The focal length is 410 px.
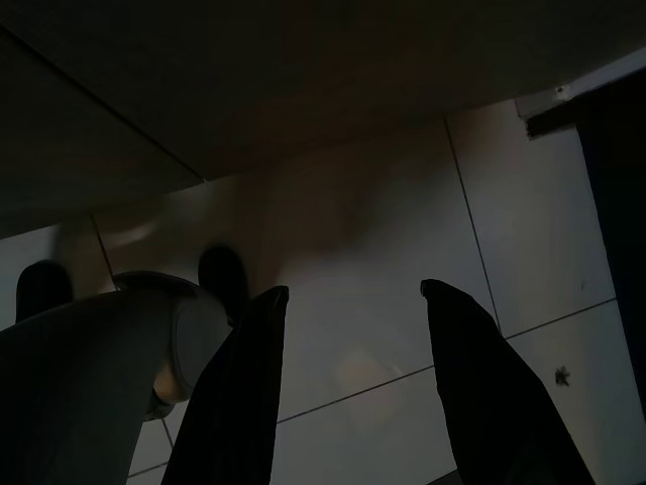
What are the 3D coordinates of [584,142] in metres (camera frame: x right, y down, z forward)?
(0.432, -0.152, 0.668)

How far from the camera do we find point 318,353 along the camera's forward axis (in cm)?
61.3

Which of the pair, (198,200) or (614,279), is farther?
(614,279)

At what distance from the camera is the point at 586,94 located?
605 millimetres

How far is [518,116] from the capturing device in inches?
25.82

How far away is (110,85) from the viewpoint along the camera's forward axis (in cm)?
19.2

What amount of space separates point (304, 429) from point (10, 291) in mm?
454

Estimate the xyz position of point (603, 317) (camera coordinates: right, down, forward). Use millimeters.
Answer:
(472, 139, 681)

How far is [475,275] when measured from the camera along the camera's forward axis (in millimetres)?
647

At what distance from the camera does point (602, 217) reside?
676 millimetres

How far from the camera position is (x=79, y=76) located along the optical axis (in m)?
0.177

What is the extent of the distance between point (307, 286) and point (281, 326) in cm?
51.5

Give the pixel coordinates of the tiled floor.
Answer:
(525, 203)

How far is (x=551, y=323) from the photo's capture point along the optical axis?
667mm

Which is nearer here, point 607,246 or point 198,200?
point 198,200

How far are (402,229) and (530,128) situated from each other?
27.8cm

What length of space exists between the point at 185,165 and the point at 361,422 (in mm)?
471
